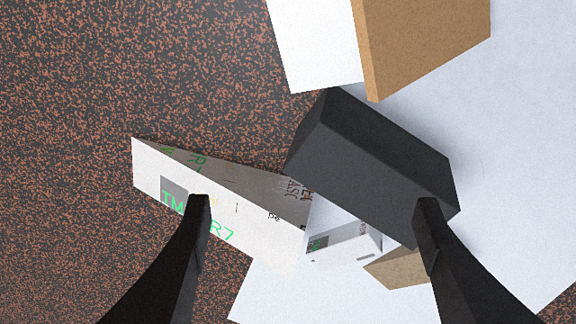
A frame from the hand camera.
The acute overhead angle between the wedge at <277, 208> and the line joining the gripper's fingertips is 9°.
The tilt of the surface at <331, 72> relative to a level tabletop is 0°.
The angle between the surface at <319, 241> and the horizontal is 90°.
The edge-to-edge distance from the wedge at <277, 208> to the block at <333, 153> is 4 cm.
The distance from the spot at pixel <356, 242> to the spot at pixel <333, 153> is 13 cm.
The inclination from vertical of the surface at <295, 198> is 0°.
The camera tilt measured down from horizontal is 55°.
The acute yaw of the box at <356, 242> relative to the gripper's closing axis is 35°.
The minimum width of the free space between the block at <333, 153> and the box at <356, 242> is 4 cm.
